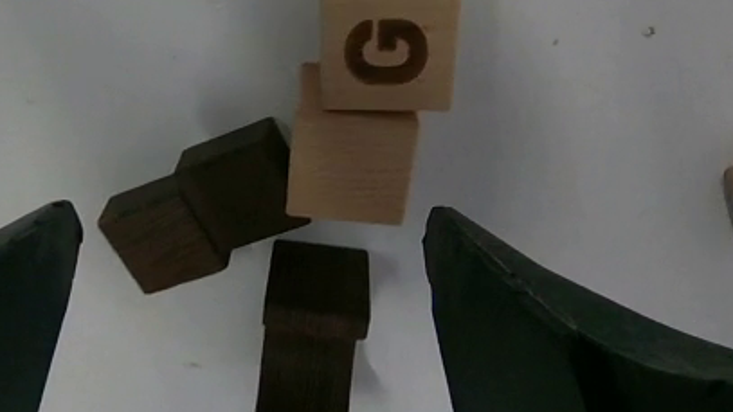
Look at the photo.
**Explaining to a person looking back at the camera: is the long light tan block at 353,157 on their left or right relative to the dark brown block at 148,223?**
left

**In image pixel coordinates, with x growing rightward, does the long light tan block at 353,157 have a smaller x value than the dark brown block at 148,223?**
no

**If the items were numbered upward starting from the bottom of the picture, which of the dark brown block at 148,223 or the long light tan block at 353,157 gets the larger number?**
the long light tan block

